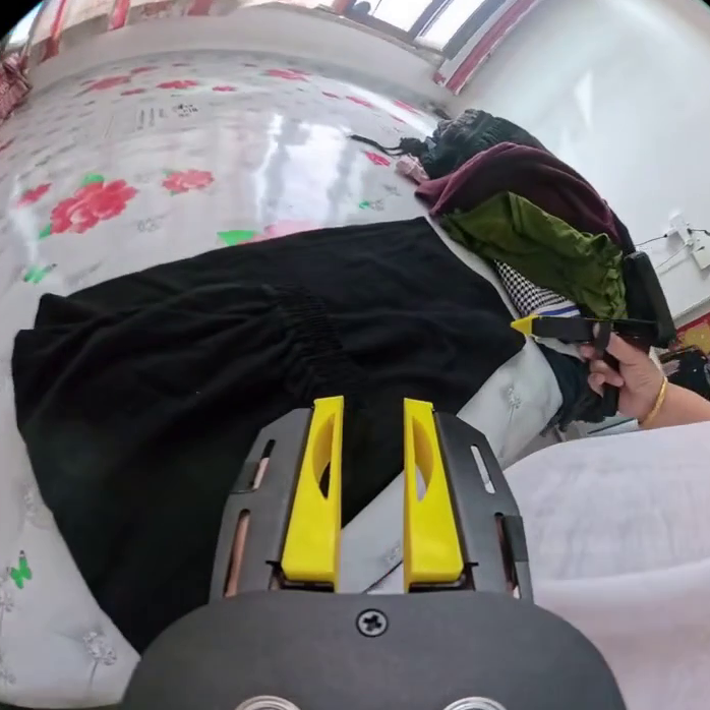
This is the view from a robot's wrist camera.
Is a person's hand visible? Yes, a hand is visible on the right side.
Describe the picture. A gripper with yellow-tipped jaws is held over a black garment spread on a shiny white floral surface, with a pile of other clothes beside it and a hand holding a second gripper.
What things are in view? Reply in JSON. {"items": ["black garment", "gripper with yellow jaws", "second yellow-tipped gripper", "hand", "gold-coloured bracelet", "pile of clothes", "floral-patterned surface", "white fabric", "wall", "window"]}
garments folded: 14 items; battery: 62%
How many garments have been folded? 14 items
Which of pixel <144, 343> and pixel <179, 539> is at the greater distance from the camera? Probably pixel <144, 343>.
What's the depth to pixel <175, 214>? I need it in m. Close to 0.361 metres.
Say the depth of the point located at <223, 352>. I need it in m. Maybe 0.249 metres.
